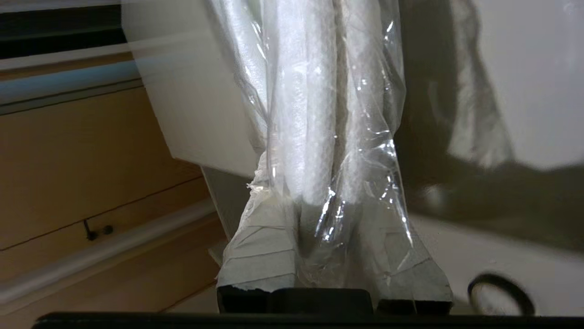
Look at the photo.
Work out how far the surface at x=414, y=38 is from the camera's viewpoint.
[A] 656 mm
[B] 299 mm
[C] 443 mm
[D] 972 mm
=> B
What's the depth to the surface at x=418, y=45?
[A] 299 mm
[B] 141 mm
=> A
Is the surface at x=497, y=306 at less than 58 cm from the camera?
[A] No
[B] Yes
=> B
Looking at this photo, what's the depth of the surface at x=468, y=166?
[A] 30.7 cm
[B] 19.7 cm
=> A
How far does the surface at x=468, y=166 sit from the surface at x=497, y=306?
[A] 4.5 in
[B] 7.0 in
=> B
